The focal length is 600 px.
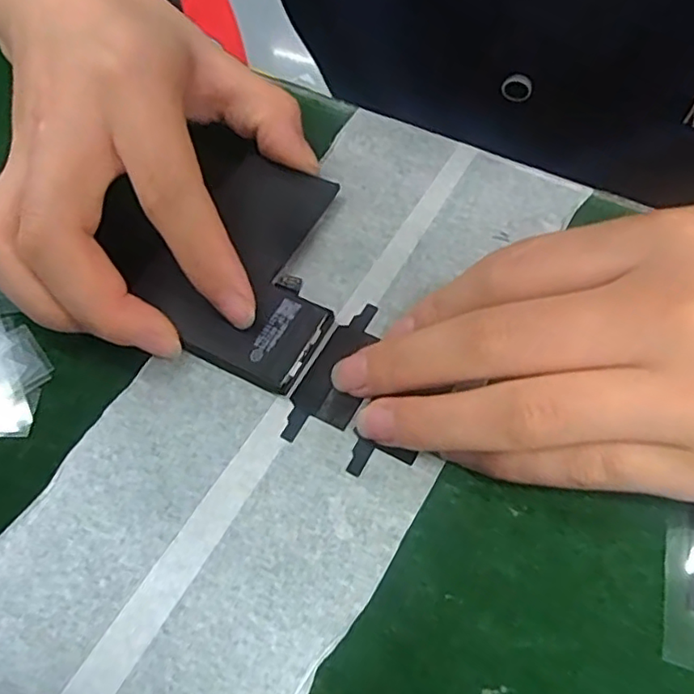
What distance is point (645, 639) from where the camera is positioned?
0.137m

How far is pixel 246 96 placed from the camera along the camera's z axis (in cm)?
20.4

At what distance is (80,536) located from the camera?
0.499ft

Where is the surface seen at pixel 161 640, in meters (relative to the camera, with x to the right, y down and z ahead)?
(-0.044, 0.070, 0.139)

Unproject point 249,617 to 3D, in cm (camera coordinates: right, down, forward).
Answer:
(-2.4, 6.6, 14.1)

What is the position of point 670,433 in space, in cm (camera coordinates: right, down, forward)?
(7.2, 2.0, 13.4)

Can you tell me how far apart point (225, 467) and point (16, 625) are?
0.204 ft

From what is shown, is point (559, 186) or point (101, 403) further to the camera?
point (559, 186)

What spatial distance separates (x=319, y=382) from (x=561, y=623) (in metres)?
0.088

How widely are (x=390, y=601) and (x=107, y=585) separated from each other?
2.78 inches

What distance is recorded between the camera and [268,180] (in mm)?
216

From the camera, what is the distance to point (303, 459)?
16.3cm

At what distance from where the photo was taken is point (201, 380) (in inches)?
6.97

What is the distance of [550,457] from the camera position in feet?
0.469

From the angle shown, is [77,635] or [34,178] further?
[34,178]

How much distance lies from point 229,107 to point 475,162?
0.292 ft

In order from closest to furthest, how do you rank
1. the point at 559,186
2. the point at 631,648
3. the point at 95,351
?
1. the point at 631,648
2. the point at 95,351
3. the point at 559,186

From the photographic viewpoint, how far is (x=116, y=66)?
0.556ft

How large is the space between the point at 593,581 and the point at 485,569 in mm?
26

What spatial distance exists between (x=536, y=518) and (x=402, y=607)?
1.62 inches

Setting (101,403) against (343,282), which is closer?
(101,403)

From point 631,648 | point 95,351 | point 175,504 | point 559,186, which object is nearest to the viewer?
point 631,648

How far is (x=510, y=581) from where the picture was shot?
0.145 m
